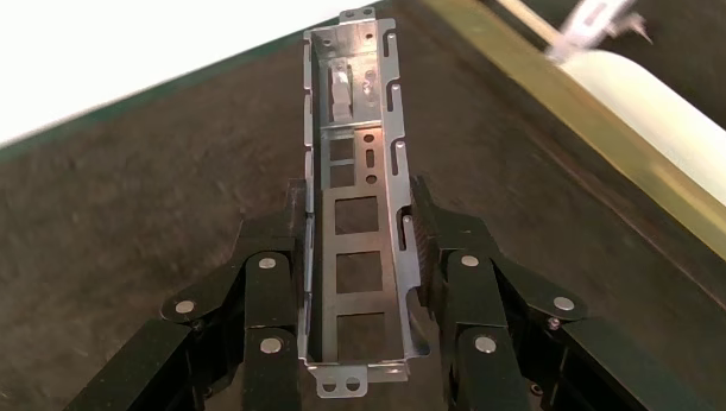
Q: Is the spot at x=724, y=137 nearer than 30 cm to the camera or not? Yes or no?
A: no
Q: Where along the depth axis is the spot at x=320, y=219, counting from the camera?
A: 16.8 cm
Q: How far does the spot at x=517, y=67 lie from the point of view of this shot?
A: 37.6 cm
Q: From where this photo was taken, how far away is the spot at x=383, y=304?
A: 15.0 cm
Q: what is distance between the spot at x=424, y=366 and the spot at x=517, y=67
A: 23.2 cm
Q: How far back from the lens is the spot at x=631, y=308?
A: 29.7 cm
